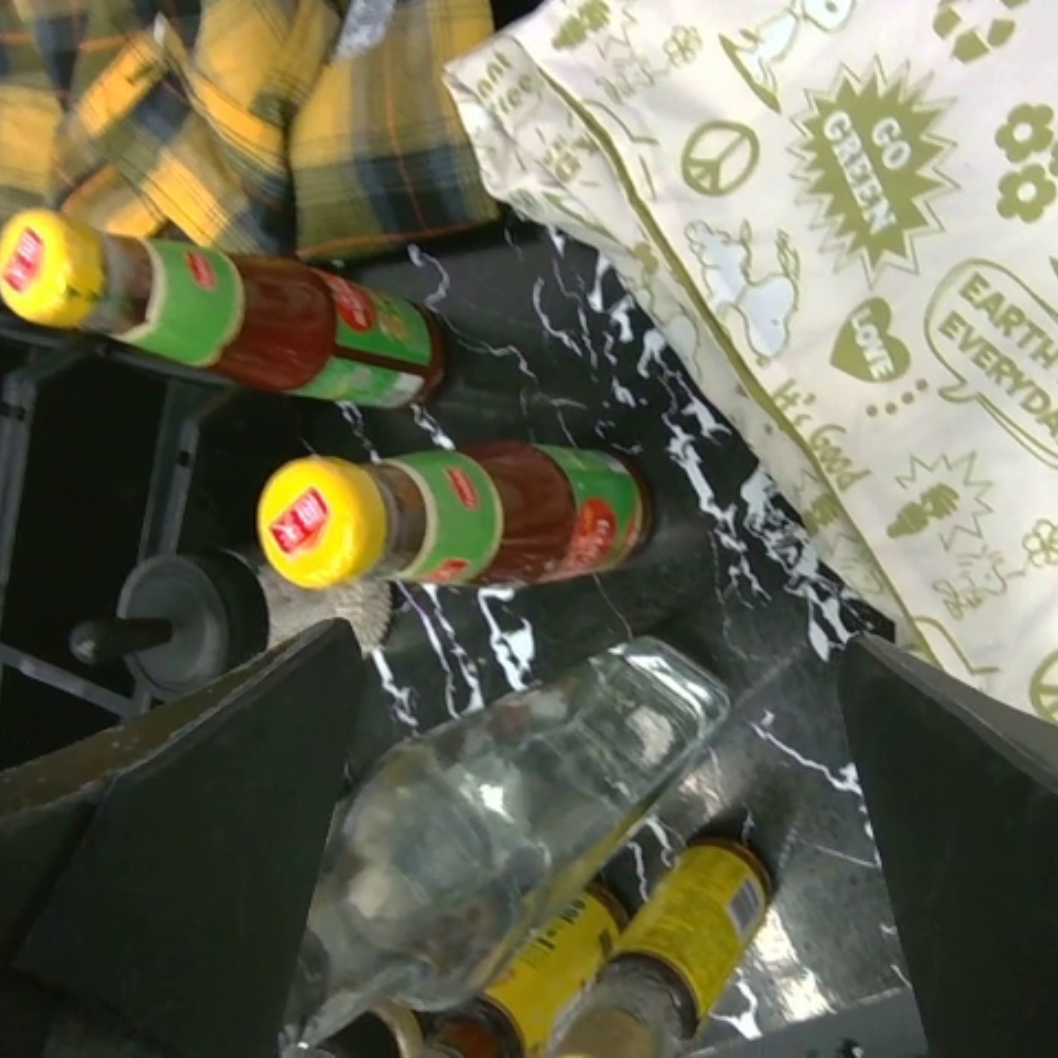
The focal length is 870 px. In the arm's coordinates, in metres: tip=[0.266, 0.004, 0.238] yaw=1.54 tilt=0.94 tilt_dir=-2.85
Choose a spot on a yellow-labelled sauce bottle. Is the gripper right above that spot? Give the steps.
Yellow-labelled sauce bottle: pixel (682, 948)
Where the gripper would land: (819, 583)
Offset right in the image ≈ -0.031 m
Offset up in the image ≈ -0.119 m
Image right, in the arm's axes = (cos(yaw), sin(yaw)) = (cos(1.54), sin(1.54)) = (0.031, 1.000)
Image up, in the arm's axes = (-sin(yaw), cos(yaw)) = (-1.000, 0.031)
Move = offset right · image right + offset up · image up = -0.031 · (0.031, 1.000) + (-0.119) · (-1.000, 0.031) = (0.118, -0.035) m
Goal = tip + move = (0.266, 0.004) + (0.118, -0.035) = (0.384, -0.031) m
Distance to move = √(0.118² + (-0.035)²) = 0.123 m
Lined up (within 0.02 m)? 0.123 ≥ 0.02, so no
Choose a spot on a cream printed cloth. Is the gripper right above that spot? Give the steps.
Cream printed cloth: pixel (966, 247)
Where the gripper would land: (819, 583)
Offset right in the image ≈ 0.060 m
Offset up in the image ≈ 0.114 m
Image right, in the arm's axes = (cos(yaw), sin(yaw)) = (cos(1.54), sin(1.54)) = (0.031, 1.000)
Image up, in the arm's axes = (-sin(yaw), cos(yaw)) = (-1.000, 0.031)
Move = offset right · image right + offset up · image up = 0.060 · (0.031, 1.000) + 0.114 · (-1.000, 0.031) = (-0.112, 0.064) m
Goal = tip + move = (0.266, 0.004) + (-0.112, 0.064) = (0.154, 0.068) m
Distance to move = √((-0.112)² + 0.064²) = 0.129 m
Lined up (within 0.02 m)? 0.129 ≥ 0.02, so no
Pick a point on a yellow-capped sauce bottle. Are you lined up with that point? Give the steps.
Yellow-capped sauce bottle: pixel (274, 325)
Where the gripper would land: (819, 583)
Offset right in the image ≈ -0.175 m
Offset up in the image ≈ 0.100 m
Image right, in the arm's axes = (cos(yaw), sin(yaw)) = (cos(1.54), sin(1.54)) = (0.031, 1.000)
Image up, in the arm's axes = (-sin(yaw), cos(yaw)) = (-1.000, 0.031)
Move = offset right · image right + offset up · image up = -0.175 · (0.031, 1.000) + 0.100 · (-1.000, 0.031) = (-0.105, -0.172) m
Goal = tip + move = (0.266, 0.004) + (-0.105, -0.172) = (0.161, -0.168) m
Distance to move = √((-0.105)² + (-0.172)²) = 0.202 m
Lined up (within 0.02 m)? 0.202 ≥ 0.02, so no
